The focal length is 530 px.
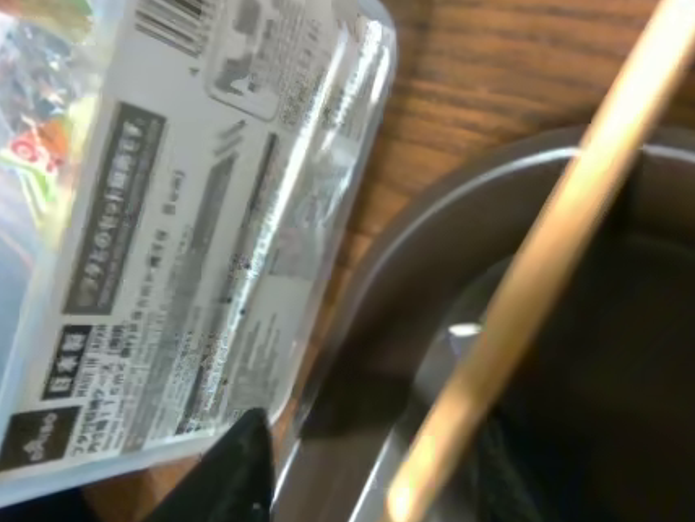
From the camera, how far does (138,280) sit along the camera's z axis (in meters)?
0.085

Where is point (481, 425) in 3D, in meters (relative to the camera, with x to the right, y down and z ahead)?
(0.021, 0.026, 0.083)

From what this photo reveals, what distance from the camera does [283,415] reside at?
0.422ft

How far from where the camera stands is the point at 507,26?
10.9cm

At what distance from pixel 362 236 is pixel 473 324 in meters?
0.035

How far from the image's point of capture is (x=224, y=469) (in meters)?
0.075

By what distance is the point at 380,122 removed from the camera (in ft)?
0.409

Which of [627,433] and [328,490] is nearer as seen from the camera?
[627,433]

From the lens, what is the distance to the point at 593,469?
8.6 cm

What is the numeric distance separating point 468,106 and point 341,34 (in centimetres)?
3.1

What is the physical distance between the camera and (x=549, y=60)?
0.102m

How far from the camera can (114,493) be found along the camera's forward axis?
0.177 metres

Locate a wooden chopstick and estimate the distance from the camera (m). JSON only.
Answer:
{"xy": [577, 195], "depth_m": 0.070}

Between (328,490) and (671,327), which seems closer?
(671,327)

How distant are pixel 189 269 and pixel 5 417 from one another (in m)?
0.033

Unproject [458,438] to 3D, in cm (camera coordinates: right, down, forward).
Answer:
(1.7, 2.7, 7.9)

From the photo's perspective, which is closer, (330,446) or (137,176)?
(137,176)

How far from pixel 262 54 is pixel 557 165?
0.172 feet
